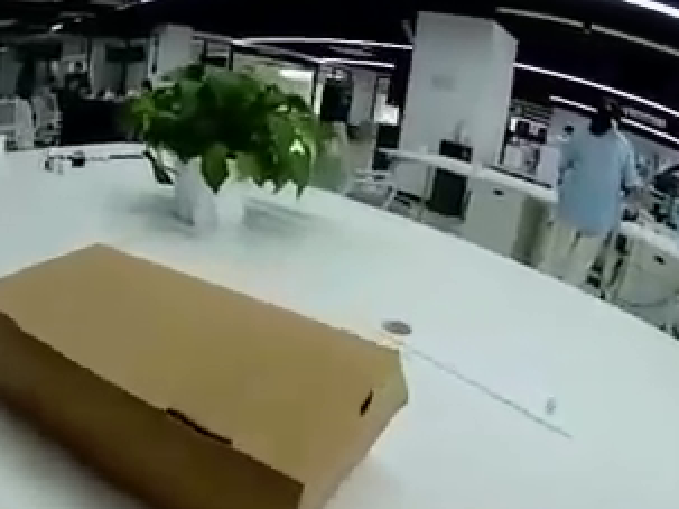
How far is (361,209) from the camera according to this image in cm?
120.5

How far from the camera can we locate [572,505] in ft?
1.067

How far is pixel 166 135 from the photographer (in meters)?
0.745

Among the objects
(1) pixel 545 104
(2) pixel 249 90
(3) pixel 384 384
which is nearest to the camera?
(3) pixel 384 384

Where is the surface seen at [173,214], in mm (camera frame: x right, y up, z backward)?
(-319, 84, -882)

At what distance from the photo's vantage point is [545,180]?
519.3 cm

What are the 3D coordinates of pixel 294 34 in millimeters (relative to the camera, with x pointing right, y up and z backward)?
(-477, 3055, -6047)

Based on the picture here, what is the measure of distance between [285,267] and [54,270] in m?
0.394

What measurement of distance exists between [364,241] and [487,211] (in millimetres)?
2501

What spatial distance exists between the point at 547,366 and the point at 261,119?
57.2cm

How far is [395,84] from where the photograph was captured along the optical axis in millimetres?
6113

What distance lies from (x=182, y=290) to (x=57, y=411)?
133 mm

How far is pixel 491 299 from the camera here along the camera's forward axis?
2.492 ft

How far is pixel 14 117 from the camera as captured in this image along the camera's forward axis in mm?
4360

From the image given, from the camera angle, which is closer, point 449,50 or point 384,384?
point 384,384

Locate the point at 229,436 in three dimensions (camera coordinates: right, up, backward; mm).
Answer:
(-50, -85, -205)

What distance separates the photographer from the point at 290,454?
0.202 meters

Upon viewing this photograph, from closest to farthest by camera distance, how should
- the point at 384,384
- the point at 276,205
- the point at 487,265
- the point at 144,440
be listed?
the point at 144,440
the point at 384,384
the point at 487,265
the point at 276,205

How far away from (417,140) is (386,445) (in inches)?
227.54

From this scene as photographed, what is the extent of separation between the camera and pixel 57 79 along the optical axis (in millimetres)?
5490

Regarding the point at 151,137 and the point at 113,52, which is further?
the point at 113,52

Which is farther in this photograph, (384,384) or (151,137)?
(151,137)

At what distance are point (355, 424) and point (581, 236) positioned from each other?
8.879ft
